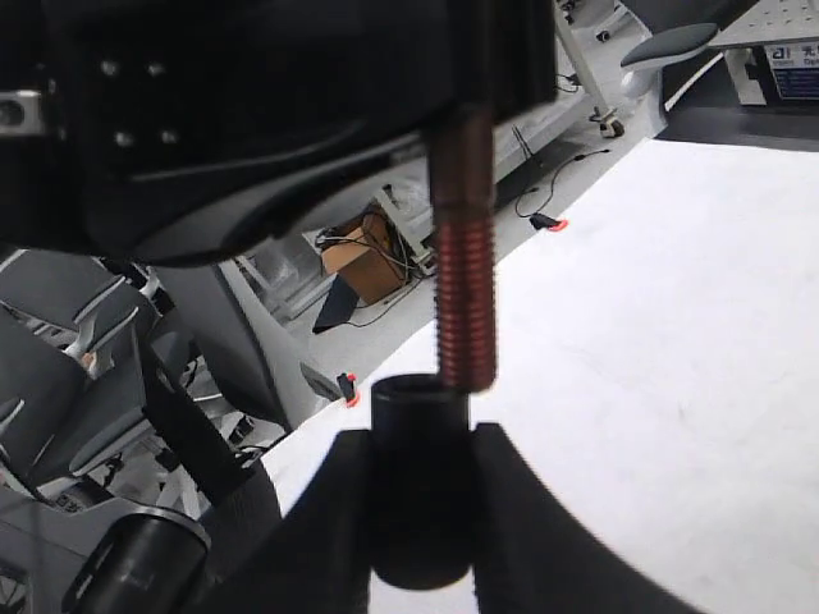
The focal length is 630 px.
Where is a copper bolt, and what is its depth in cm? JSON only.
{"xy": [462, 146], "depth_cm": 9.2}
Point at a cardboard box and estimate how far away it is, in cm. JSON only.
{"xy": [356, 259], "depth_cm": 194.1}
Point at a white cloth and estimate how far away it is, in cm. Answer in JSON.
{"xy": [655, 393], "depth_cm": 44.6}
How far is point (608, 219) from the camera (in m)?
0.652
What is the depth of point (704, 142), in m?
0.681
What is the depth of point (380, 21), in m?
0.087
